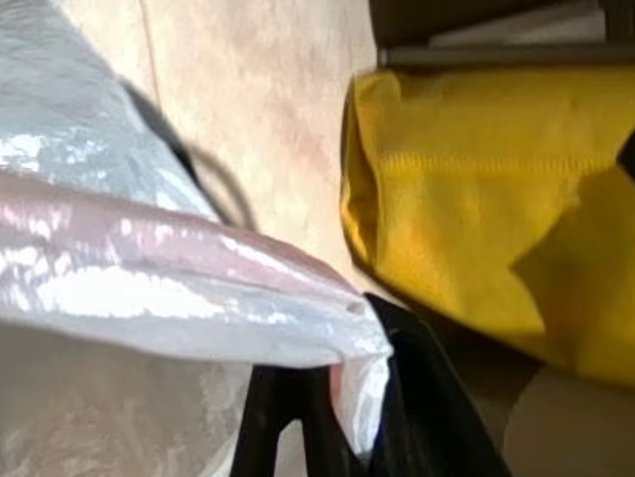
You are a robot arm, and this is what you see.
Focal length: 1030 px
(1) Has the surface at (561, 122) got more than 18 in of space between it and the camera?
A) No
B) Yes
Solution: B
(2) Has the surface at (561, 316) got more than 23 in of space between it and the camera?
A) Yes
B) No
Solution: A
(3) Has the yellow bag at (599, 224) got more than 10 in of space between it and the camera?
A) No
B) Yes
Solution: B
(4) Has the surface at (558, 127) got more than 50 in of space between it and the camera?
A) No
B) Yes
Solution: A
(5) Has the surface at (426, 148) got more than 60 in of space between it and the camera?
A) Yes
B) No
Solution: B
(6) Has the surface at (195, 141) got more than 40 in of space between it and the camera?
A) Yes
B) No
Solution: B
